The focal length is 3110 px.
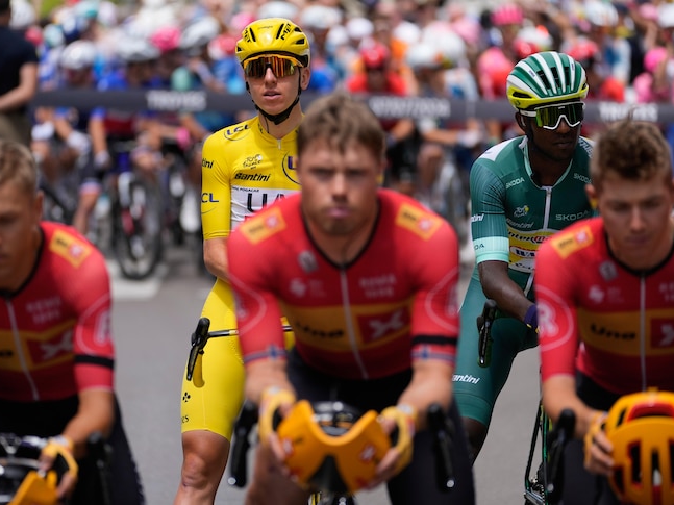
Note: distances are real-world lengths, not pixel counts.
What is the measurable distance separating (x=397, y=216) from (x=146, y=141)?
22407 millimetres

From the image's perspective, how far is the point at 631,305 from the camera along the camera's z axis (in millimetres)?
10489

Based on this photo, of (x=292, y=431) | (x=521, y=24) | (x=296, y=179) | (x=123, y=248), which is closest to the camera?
(x=292, y=431)

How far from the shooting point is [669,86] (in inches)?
1461

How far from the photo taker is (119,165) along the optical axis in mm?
32070

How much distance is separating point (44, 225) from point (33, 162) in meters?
0.35

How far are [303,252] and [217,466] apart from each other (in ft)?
11.1

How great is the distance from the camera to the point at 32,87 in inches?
976

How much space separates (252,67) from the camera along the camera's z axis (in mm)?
14575

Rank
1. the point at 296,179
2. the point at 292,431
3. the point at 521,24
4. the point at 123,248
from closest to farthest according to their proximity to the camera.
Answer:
the point at 292,431, the point at 296,179, the point at 123,248, the point at 521,24

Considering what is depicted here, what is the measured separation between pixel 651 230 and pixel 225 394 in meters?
4.13

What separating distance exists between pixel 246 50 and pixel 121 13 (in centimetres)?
3806

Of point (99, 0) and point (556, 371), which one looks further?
point (99, 0)

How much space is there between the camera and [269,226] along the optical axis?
10490 mm

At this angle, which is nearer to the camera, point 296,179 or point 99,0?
point 296,179

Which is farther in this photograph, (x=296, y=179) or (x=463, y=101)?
(x=463, y=101)

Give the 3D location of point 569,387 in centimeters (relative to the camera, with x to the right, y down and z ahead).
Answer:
(77, 45, 1029)

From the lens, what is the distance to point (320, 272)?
1045 cm

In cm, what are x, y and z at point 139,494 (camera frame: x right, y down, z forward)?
(-67, 82, 1059)

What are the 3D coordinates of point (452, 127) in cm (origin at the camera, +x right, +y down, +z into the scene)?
(133, -143, 3571)

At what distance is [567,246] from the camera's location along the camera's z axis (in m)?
10.4

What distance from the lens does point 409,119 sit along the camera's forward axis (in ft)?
112

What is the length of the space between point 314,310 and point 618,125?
124 cm
